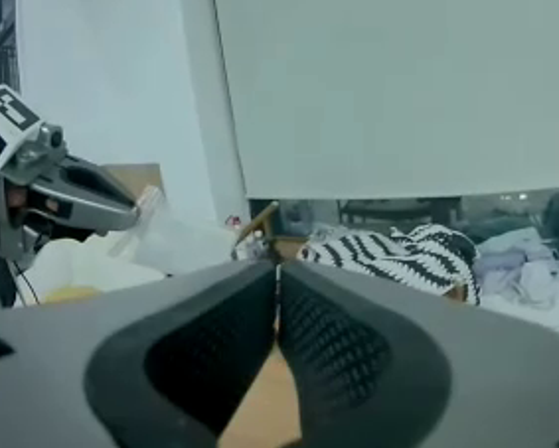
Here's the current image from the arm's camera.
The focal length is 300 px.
Question: Range to pixel x=336, y=192? Roughly is fine.
Answer: 131 cm

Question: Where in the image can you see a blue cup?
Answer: Blue cup not found

Question: In three-dimensional space, how far apart are pixel x=295, y=141 and pixel x=265, y=52? Roughly is fine.
Answer: 43 cm

Question: Find any bag and give the pixel.
Answer: x=153, y=233

